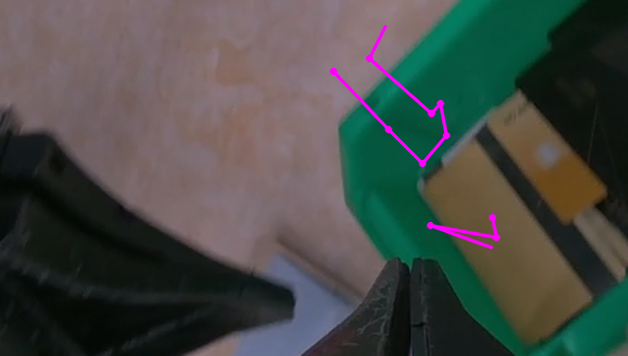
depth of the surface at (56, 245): 216 mm.
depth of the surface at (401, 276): 127 mm.
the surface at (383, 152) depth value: 258 mm.
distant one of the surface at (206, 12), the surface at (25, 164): The surface at (206, 12).
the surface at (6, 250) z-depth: 200 mm.
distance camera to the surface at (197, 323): 265 mm.
